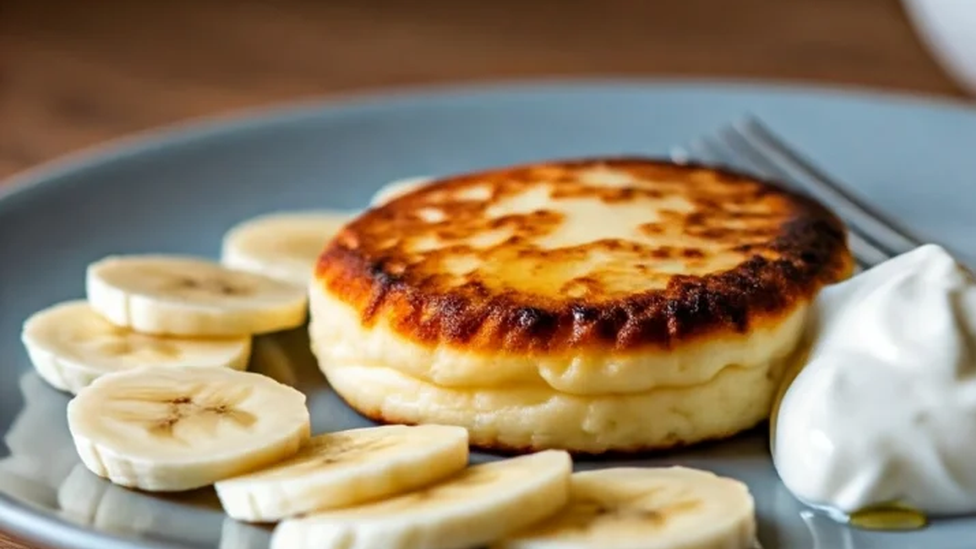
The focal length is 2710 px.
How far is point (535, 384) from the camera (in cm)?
40.1
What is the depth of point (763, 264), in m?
0.417
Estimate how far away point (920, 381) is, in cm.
38.6
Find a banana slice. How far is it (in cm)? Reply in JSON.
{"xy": [427, 518], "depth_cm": 35.6}
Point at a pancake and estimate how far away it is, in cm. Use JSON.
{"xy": [575, 302], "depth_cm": 40.3}
